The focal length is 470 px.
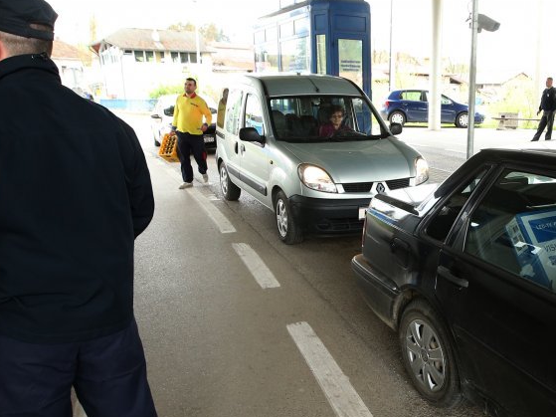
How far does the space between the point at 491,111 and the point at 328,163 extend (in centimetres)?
2460

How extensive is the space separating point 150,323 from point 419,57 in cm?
6803

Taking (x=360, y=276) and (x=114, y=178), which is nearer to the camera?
(x=114, y=178)

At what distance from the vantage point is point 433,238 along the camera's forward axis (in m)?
2.68

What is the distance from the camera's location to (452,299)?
2430 mm

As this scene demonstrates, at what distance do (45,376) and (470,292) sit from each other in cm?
187

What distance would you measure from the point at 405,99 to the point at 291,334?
2035 centimetres

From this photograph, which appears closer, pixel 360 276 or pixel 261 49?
pixel 360 276

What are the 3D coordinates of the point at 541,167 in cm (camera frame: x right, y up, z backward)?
(126, 19, -217)

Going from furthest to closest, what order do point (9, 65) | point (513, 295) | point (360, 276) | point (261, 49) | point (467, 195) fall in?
1. point (261, 49)
2. point (360, 276)
3. point (467, 195)
4. point (513, 295)
5. point (9, 65)

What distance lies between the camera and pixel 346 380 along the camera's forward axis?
3.08 meters

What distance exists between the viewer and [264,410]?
284 centimetres

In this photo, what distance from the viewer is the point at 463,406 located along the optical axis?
2.81 m

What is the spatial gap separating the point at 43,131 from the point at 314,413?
7.10 feet

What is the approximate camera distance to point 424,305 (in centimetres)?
270

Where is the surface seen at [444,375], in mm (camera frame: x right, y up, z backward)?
(924, -924, -2616)

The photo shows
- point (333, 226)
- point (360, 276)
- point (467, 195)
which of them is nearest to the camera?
point (467, 195)

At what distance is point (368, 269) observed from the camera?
3357mm

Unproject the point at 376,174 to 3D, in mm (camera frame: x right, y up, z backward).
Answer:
(1071, 370, -5008)

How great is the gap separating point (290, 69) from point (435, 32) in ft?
33.9

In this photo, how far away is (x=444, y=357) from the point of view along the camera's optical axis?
2.58 meters

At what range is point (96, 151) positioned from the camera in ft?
5.23

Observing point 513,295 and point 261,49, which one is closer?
point 513,295
